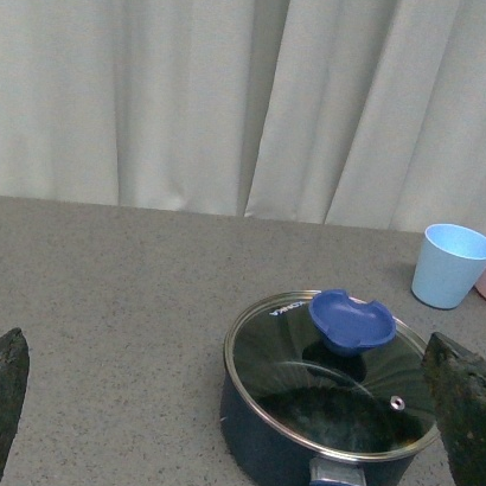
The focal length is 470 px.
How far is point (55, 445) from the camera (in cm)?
38.4
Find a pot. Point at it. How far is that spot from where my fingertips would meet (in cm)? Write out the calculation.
Where the fingertips would meet: pixel (226, 346), depth: about 10.2 cm
Pot: pixel (325, 429), depth: about 31.2 cm
Ahead = object depth - fingertip depth = 31.2 - 10.2 = 21.0 cm
Right of the fingertips: about 8.7 cm
Down from the fingertips: about 9.4 cm
Total distance = sqrt(ahead^2 + right^2 + down^2) = sqrt(21.0^2 + 8.7^2 + 9.4^2) = 24.6 cm
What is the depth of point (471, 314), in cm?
57.3
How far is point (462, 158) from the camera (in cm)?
65.9
